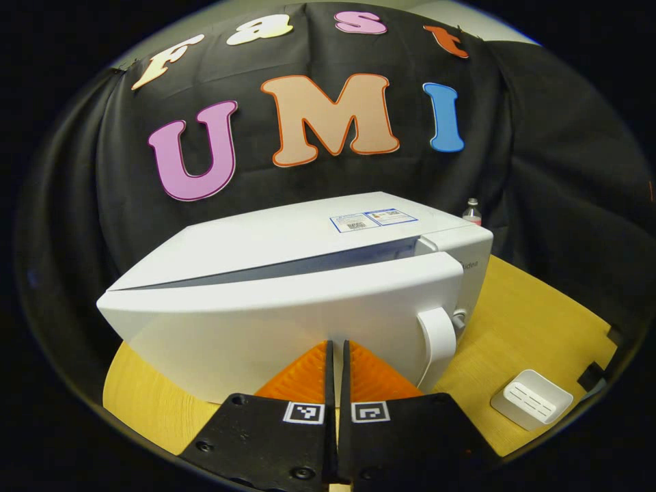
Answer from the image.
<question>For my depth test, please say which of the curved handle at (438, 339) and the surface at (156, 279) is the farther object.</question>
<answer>The surface at (156, 279)</answer>
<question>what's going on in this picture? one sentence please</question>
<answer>a gripper with black and orange fingers is in front of a white microwave-like appliance with its door slightly open, on a wooden table with a black curtain behind it.</answer>
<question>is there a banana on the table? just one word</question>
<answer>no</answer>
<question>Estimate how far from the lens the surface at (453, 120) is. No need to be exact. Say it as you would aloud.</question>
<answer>Fifty-one centimetres</answer>
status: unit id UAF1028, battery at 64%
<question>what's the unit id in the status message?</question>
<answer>it's UAF1028</answer>
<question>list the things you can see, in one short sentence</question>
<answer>there's a white boxy appliance, a gripper, a small white ridged object, a bottle, a wooden table, and colorful letters on a black curtain.</answer>
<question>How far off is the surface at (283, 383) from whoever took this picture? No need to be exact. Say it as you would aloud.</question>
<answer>Eight centimetres</answer>
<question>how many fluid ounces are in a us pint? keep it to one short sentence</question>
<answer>there are 16 us fluid ounces in a us pint.</answer>
